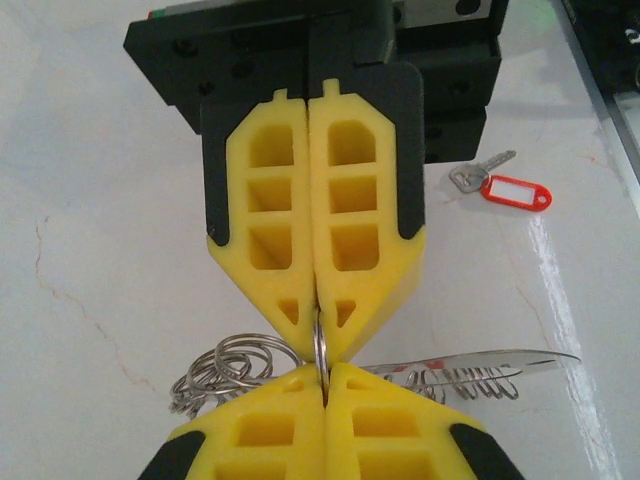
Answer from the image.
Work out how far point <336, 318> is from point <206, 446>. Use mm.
38 millimeters

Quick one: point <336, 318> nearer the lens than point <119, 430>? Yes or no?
yes

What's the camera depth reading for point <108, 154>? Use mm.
378 millimeters

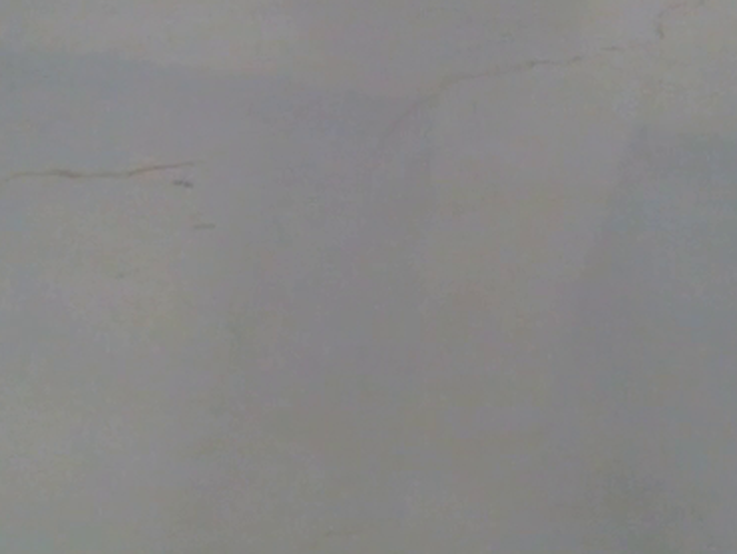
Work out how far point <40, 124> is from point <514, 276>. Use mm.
180 millimeters

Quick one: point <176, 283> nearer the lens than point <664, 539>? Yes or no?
no

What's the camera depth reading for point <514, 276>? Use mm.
236 millimeters

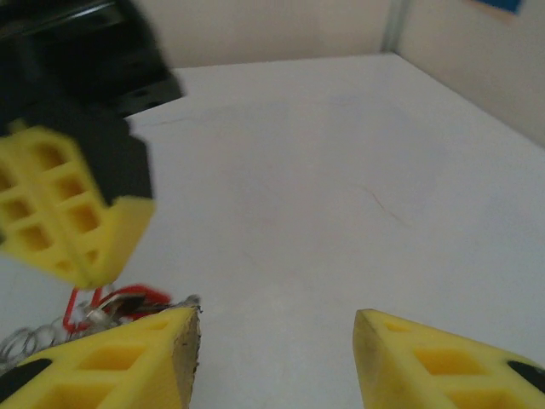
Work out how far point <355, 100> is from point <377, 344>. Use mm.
535 millimeters

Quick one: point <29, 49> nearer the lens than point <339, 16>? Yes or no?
yes

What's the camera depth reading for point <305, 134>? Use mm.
471 millimeters

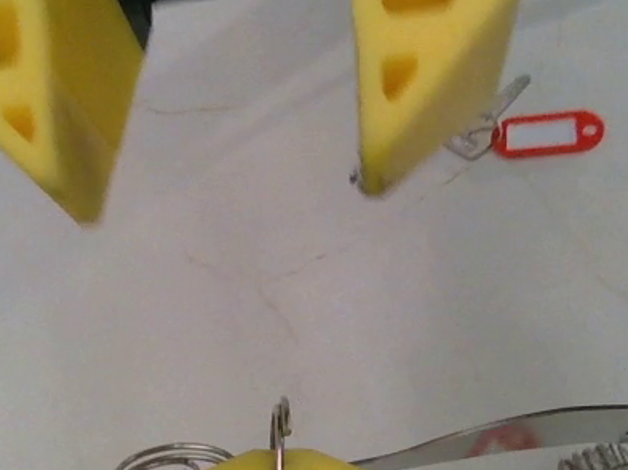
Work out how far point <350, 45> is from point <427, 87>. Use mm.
297 millimeters

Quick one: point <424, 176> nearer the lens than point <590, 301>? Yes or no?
no

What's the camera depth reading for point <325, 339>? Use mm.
295 millimeters

